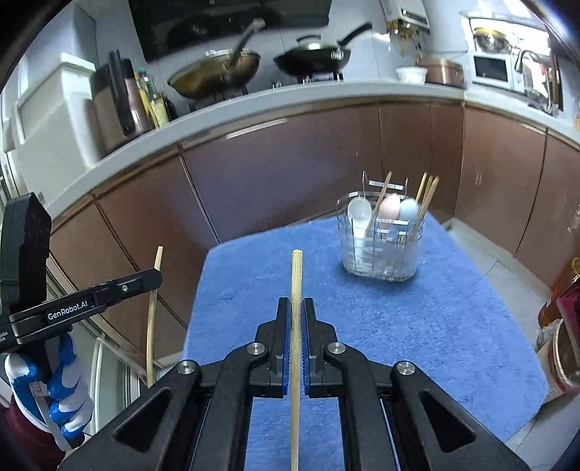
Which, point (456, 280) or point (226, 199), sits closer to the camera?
point (456, 280)

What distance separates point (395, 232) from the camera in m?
0.310

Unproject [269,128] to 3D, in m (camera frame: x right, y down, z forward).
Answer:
(-0.062, -0.281, 0.478)

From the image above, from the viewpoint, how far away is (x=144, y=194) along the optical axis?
17.07 inches

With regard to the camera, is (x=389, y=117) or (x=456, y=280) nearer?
(x=456, y=280)

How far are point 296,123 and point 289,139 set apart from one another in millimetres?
46

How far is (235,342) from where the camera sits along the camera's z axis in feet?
1.126

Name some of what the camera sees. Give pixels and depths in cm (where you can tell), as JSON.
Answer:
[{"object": "blue towel", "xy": [399, 326], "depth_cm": 30.8}, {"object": "clear utensil holder", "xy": [381, 243]}]

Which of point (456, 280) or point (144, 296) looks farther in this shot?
point (144, 296)

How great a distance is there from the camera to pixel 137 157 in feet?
1.235

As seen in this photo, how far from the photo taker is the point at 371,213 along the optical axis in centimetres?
36.7

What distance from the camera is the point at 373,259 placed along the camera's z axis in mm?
362

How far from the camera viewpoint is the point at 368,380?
60 millimetres

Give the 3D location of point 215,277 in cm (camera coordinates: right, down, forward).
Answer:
(-18.2, 7.0, 48.5)

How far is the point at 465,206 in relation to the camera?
37.14 inches

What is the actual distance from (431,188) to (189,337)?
0.466 meters

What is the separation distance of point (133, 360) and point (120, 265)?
0.475 metres

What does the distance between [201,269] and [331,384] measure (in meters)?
0.611
